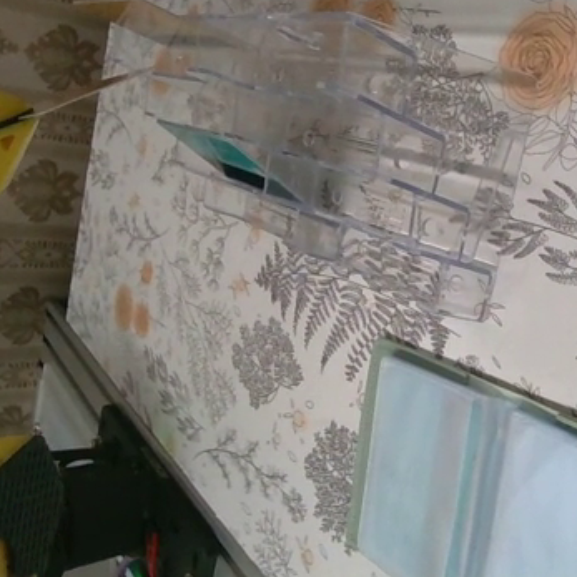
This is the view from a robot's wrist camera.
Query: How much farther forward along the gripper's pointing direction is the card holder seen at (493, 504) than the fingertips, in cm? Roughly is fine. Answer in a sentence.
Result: To be level with the card holder seen at (493, 504), the gripper must still advance 11 centimeters.
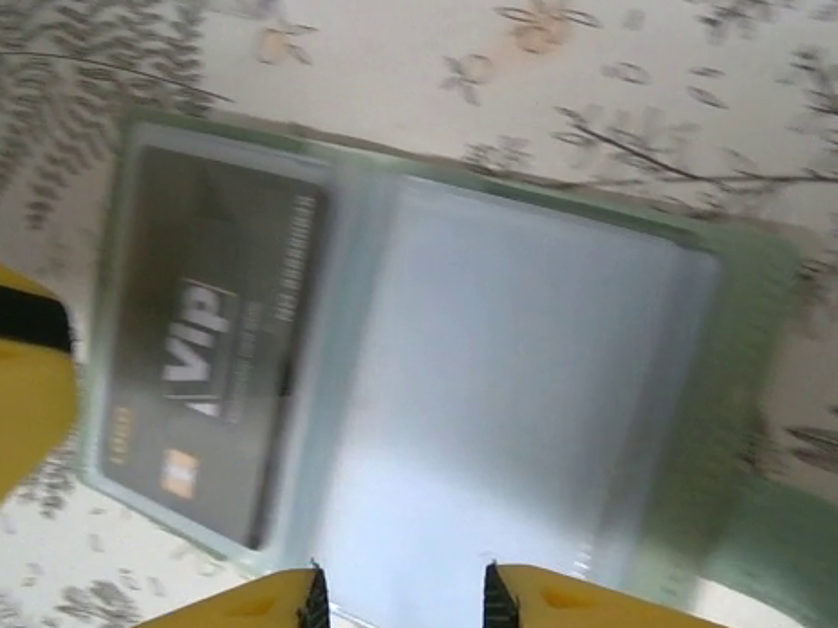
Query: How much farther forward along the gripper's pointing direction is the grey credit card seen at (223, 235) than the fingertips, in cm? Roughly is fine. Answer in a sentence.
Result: To be level with the grey credit card seen at (223, 235), the gripper must still advance 9 centimeters.
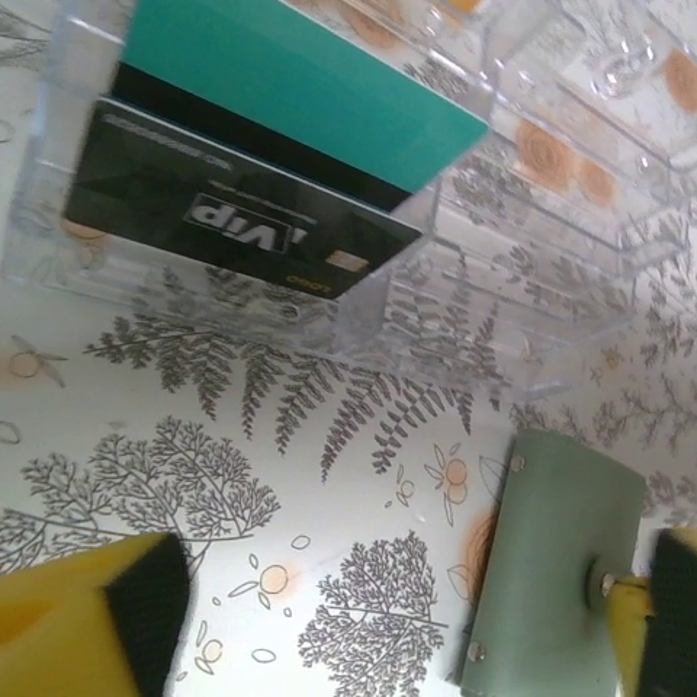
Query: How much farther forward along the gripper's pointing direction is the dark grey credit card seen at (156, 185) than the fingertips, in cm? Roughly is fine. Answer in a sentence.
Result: To be level with the dark grey credit card seen at (156, 185), the gripper must still advance 7 centimeters.
